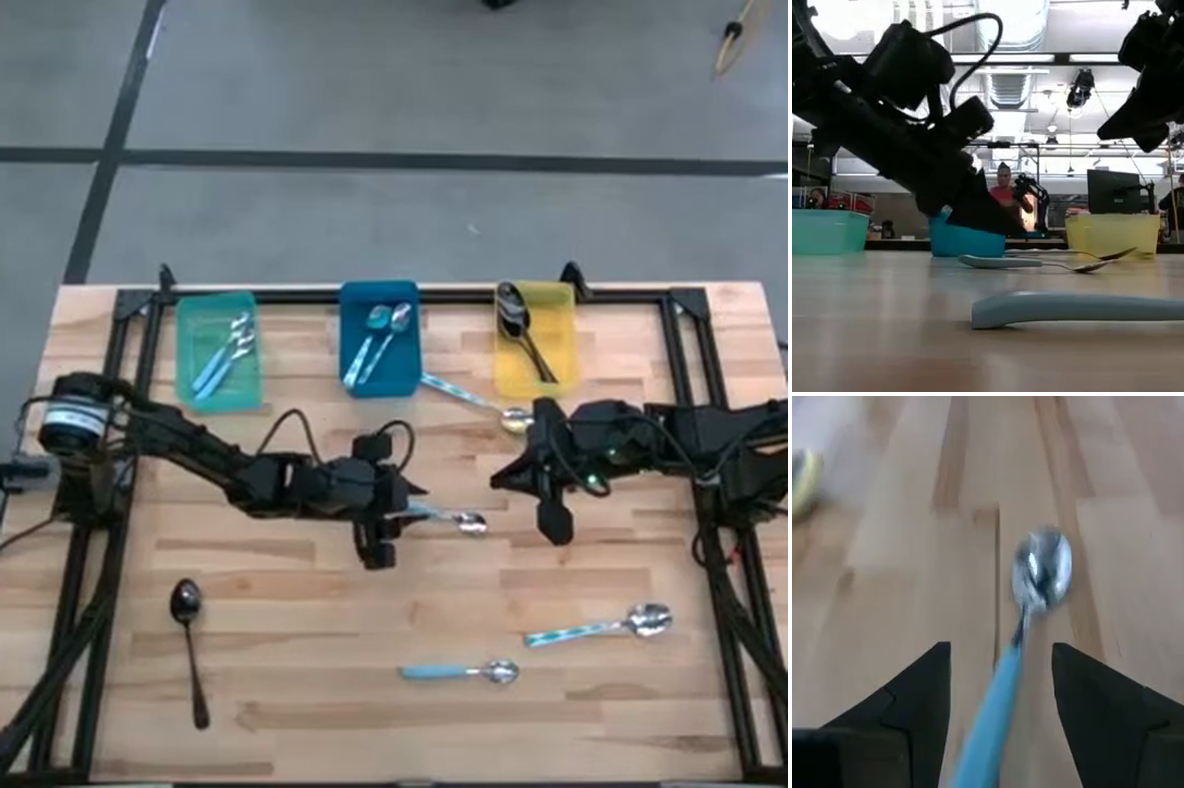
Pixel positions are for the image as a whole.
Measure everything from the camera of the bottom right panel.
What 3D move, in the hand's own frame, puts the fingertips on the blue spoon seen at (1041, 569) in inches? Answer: 0.9 to the right / 0.4 up / 2.5 forward
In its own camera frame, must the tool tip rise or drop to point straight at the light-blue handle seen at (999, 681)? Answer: down
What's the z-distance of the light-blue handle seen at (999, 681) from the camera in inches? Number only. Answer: 5.6
